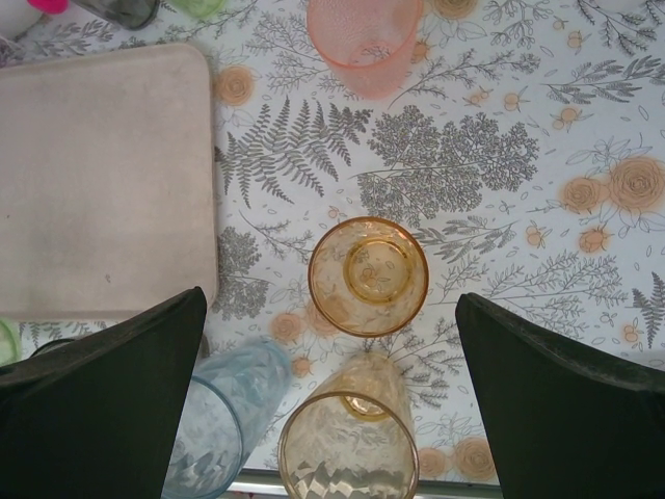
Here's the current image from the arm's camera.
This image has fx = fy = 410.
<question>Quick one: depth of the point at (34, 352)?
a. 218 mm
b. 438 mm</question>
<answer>b. 438 mm</answer>
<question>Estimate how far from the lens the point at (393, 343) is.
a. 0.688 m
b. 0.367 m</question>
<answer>b. 0.367 m</answer>
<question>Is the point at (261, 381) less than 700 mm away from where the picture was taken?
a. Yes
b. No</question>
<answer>a. Yes</answer>
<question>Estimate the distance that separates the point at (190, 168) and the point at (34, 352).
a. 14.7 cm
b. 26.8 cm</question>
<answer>b. 26.8 cm</answer>
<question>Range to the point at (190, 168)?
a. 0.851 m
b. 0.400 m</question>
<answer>b. 0.400 m</answer>
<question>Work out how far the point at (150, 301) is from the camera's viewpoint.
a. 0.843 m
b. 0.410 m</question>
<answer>b. 0.410 m</answer>
